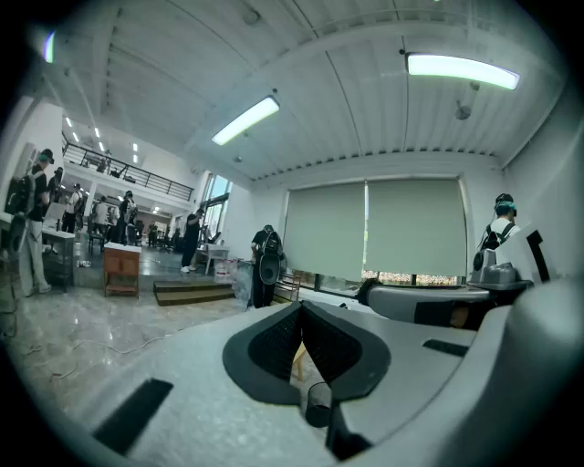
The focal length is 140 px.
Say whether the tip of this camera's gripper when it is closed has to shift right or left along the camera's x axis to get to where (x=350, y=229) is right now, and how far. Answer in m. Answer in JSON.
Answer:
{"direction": "right", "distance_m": 0.935}

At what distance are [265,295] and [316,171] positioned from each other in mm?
2477

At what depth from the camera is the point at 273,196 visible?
3.10m

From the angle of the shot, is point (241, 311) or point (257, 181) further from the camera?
point (257, 181)

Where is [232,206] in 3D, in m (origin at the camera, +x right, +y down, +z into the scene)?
(-1.911, -0.789, 3.872)

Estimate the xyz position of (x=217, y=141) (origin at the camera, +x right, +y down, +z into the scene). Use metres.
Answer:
(-1.119, -1.306, 1.599)

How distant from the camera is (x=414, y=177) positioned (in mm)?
1728

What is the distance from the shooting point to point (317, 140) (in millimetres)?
1877

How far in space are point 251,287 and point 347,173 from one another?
8.543 ft

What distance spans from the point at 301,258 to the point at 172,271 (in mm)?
2830

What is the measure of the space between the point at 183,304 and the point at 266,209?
8.143 ft

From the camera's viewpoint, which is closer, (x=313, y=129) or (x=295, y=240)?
(x=313, y=129)

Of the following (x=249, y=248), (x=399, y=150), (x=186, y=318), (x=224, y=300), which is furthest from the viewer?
(x=249, y=248)

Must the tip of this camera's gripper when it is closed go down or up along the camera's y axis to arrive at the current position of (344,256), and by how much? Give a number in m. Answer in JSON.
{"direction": "down", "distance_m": 0.358}

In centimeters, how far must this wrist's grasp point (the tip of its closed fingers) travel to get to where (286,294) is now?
263.1

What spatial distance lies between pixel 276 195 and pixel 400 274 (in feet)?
9.34

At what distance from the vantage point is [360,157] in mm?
2096

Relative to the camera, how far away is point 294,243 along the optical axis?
9.237 feet

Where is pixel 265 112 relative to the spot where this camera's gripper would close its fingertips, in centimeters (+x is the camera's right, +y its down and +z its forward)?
(-32.2, -132.0, 104.4)

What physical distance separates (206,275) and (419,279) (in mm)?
4034

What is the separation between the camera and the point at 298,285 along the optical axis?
2389 millimetres

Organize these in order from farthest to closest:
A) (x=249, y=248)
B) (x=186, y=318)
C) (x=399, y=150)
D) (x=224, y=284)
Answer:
(x=249, y=248)
(x=224, y=284)
(x=399, y=150)
(x=186, y=318)

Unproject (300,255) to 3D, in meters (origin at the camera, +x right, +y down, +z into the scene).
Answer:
(0.096, 0.459, 2.692)

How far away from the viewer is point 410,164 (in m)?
1.67

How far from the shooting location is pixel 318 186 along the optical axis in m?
2.70

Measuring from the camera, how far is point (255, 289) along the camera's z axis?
210.0 centimetres
